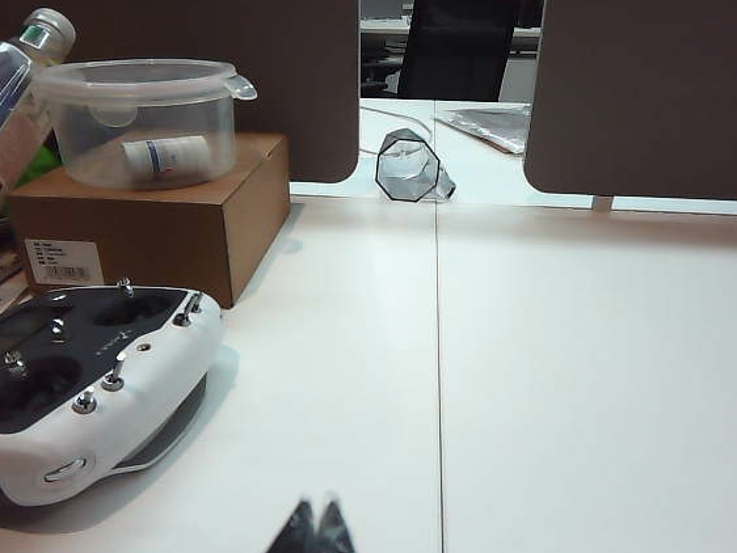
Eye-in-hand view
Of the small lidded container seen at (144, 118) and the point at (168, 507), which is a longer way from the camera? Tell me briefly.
That would be the small lidded container seen at (144, 118).
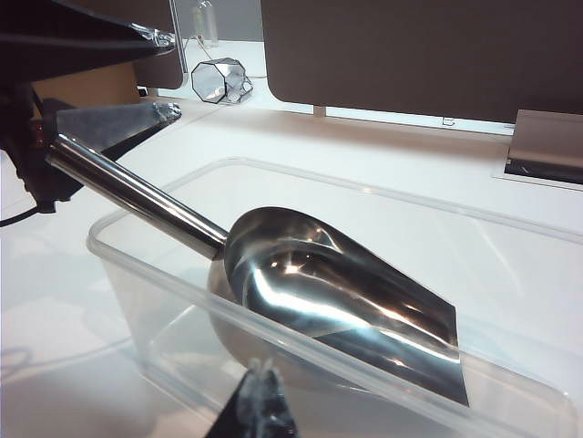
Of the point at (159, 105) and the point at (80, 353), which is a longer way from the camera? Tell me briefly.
That would be the point at (80, 353).
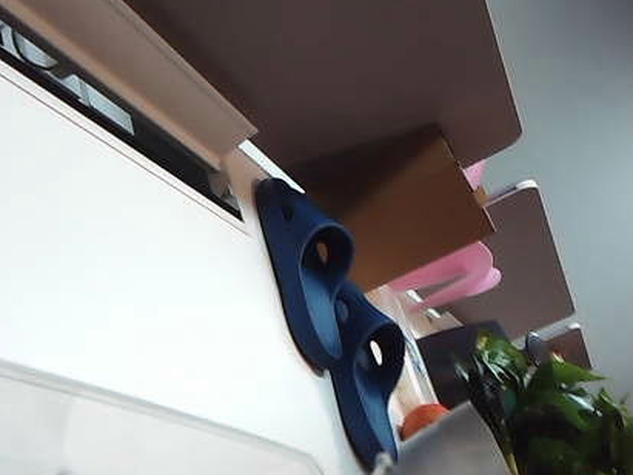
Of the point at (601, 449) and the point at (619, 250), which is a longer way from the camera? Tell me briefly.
That would be the point at (619, 250).
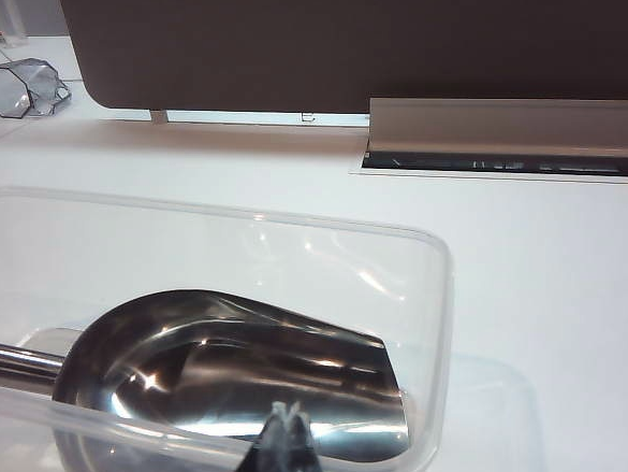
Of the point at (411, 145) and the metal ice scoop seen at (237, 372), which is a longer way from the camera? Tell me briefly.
That would be the point at (411, 145).
